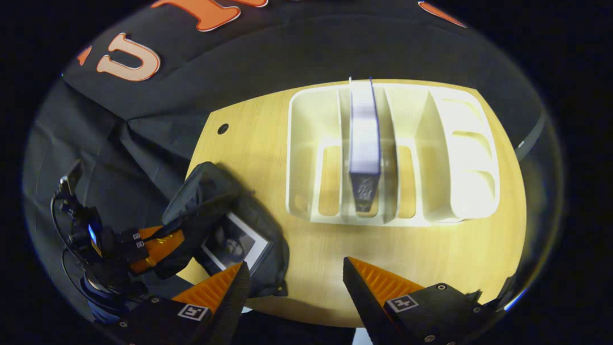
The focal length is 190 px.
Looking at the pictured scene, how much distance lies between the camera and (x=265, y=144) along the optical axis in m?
0.516

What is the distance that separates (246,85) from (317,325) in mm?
794

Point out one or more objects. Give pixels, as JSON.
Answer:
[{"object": "bookshelf", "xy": [445, 150]}]

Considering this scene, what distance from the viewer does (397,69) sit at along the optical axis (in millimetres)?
393

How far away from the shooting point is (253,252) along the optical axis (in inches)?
14.20

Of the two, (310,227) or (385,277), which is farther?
(310,227)

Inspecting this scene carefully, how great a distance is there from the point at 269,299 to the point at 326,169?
376 mm

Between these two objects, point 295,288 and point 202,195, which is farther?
point 202,195

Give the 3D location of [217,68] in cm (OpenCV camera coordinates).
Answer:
(-24.8, -36.4, 41.3)

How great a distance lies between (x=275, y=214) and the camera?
41.6 centimetres

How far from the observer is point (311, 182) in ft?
1.234

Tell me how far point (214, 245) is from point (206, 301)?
0.408 m

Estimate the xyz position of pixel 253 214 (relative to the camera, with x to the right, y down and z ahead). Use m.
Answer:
(-0.122, 0.110, 0.396)

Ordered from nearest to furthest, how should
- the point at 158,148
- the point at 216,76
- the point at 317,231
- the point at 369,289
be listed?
the point at 369,289, the point at 317,231, the point at 216,76, the point at 158,148

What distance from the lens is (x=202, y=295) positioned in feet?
0.234

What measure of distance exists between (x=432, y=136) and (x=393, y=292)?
30.9 centimetres

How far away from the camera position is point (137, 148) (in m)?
0.624

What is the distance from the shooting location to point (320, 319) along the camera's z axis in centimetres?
27.1
